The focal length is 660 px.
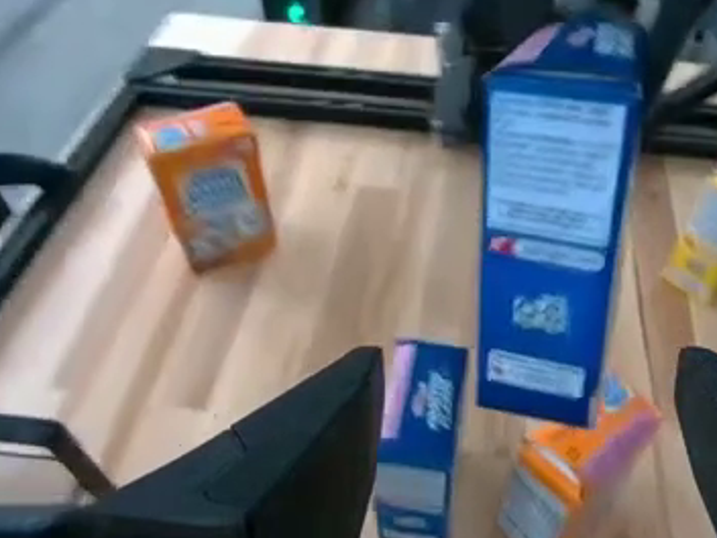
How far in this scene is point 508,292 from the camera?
197 mm

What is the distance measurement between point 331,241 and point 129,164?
0.735 ft

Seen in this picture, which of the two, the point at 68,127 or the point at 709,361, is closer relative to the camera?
the point at 709,361

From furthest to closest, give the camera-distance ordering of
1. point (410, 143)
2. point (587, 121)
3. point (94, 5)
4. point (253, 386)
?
1. point (94, 5)
2. point (410, 143)
3. point (253, 386)
4. point (587, 121)

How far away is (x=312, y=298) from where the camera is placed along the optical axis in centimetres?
54.9

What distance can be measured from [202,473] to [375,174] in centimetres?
59.1

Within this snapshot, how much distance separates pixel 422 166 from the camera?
0.651 meters

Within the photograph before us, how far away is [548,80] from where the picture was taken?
0.168 meters

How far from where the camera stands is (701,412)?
3.49 inches

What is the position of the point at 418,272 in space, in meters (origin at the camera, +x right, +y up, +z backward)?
(0.052, -0.003, -0.559)

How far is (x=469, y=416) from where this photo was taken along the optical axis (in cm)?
46.6

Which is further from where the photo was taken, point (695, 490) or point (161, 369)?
point (161, 369)

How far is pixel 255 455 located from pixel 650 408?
0.997 ft

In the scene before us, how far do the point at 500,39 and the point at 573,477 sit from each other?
1.348 ft

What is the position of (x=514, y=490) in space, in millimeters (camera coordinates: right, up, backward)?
(85, -121, -353)

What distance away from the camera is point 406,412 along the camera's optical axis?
0.331 meters

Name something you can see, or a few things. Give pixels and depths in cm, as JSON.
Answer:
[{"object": "blue box", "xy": [565, 217], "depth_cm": 17.9}]

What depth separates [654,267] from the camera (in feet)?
1.779
